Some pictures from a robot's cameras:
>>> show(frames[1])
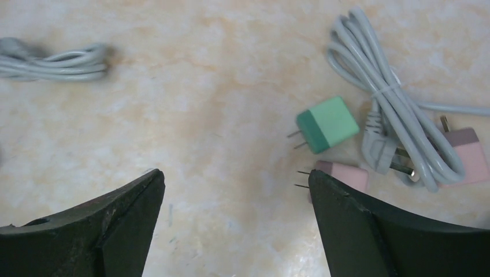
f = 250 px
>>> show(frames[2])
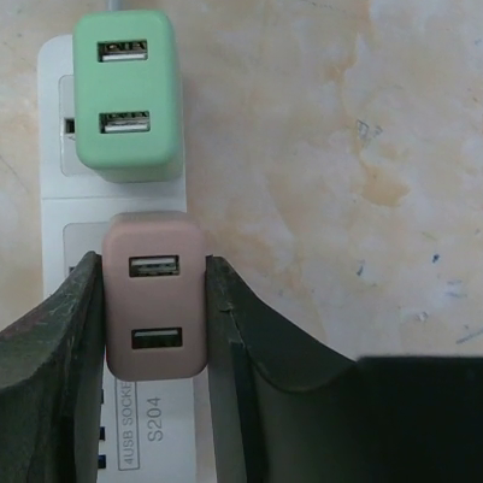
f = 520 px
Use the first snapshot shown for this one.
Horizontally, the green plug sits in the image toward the right.
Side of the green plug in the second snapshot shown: left.
